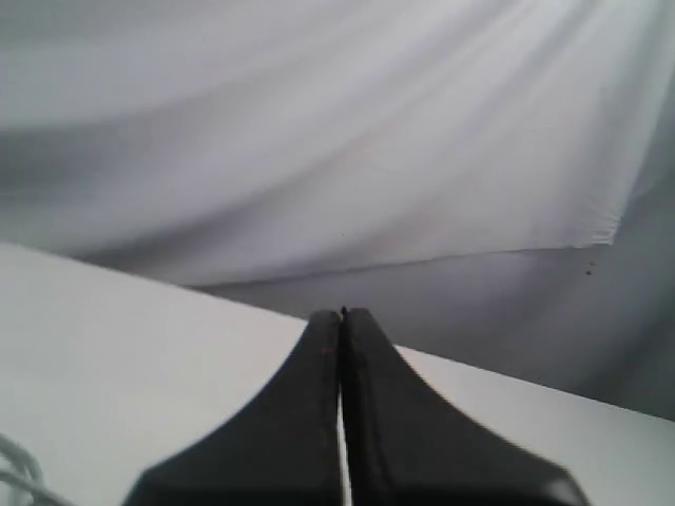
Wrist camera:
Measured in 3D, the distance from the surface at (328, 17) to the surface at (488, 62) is 0.287 m.
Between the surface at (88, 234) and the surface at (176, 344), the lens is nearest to the surface at (176, 344).
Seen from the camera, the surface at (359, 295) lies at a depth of 1.008 m.
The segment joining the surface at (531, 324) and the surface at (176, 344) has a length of 0.771 m.
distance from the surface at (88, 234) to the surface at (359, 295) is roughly 0.490 m
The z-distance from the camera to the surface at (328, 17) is 0.824 m.
